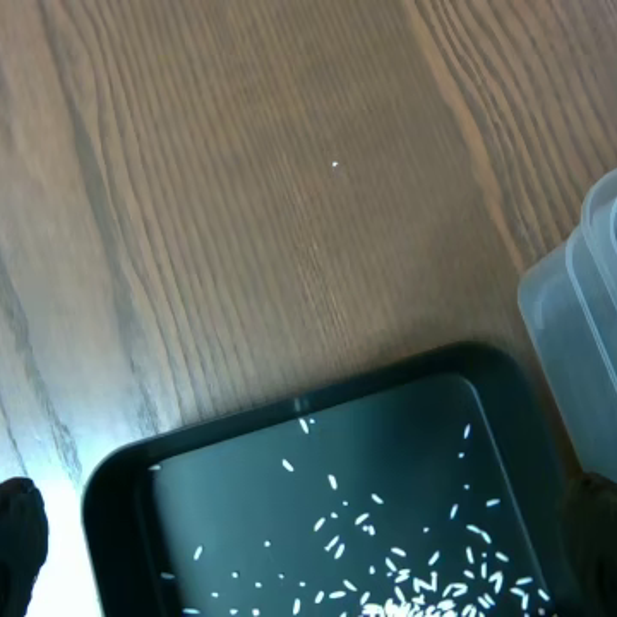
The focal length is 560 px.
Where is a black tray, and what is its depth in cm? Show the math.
Pixel: (197, 489)
Edge pixels: (89, 479), (563, 479)
Size in the image = 563 - 89 = 474 px
True size ≈ 20.2 cm
Distance = focal length * true size / size in the image = 560 * 20.2 / 474 = 23.9 cm
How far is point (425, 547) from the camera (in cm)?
25.3
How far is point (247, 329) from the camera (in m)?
0.273
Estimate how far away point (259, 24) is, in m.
0.303
